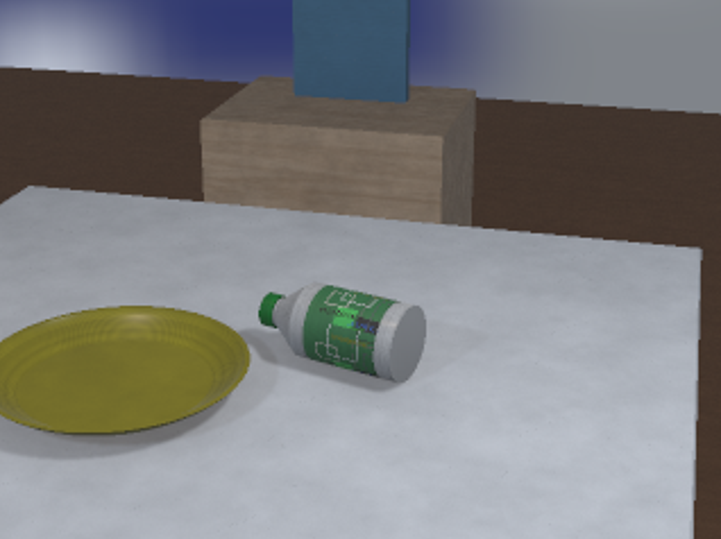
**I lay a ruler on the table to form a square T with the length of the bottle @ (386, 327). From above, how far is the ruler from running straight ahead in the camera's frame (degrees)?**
30

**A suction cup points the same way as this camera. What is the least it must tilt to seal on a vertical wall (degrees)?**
23

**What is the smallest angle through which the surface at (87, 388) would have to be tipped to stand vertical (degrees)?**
90

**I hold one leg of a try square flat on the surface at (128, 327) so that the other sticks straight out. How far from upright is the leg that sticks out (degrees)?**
32

